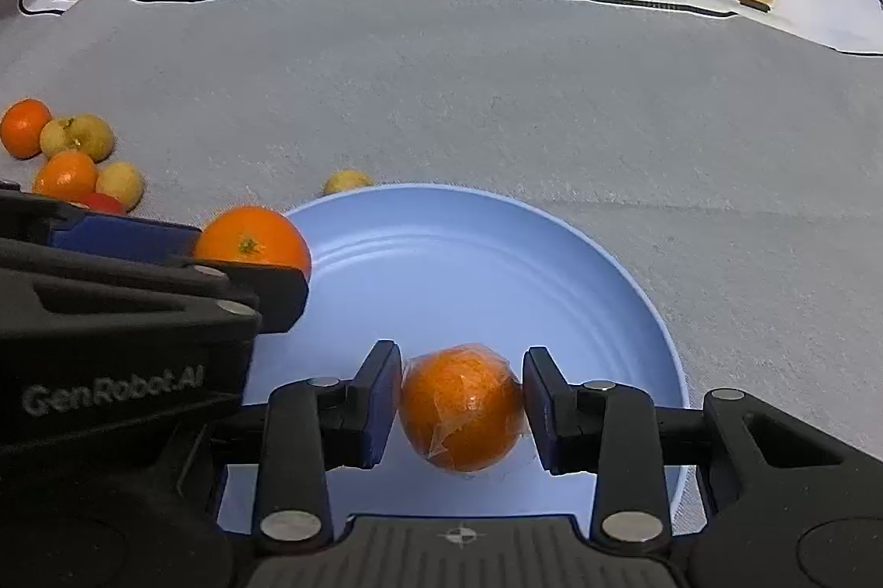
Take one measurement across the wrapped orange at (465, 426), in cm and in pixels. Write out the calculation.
True size ≈ 3.2 cm
Opposite edges: (445, 349), (478, 471)
Size in pixels = √((478 - 445)² + (471 - 349)²) = 126 px
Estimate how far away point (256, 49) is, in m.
0.370
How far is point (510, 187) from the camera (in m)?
0.299
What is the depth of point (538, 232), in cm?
25.3
